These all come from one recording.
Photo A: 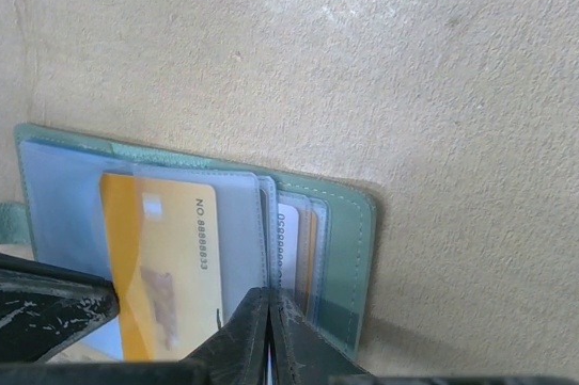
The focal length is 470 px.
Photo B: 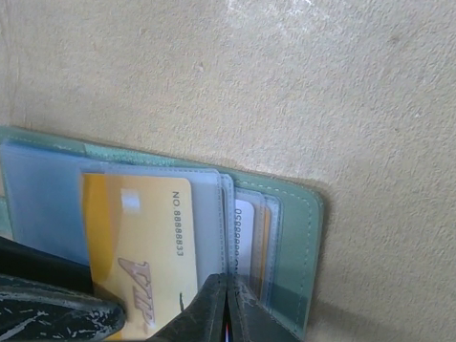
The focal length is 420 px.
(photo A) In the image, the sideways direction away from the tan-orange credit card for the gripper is right.
